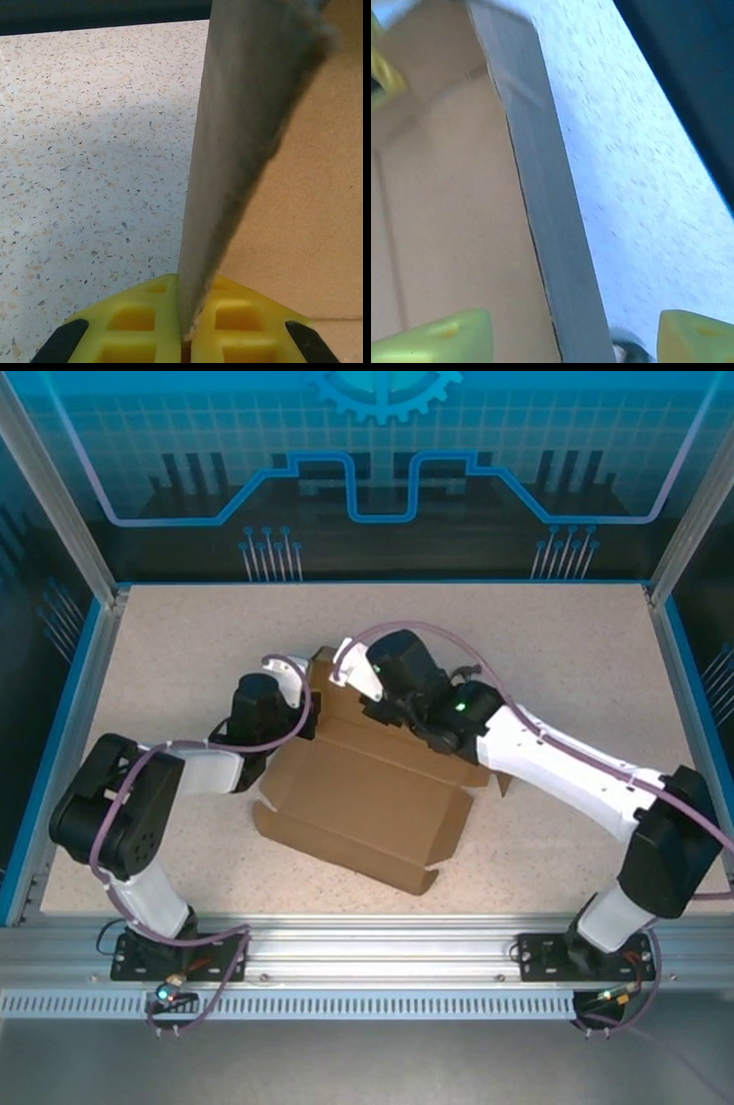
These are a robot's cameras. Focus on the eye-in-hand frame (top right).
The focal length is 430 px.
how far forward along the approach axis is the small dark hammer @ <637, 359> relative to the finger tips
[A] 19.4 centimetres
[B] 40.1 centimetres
A
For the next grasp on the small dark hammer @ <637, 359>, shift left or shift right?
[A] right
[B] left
A
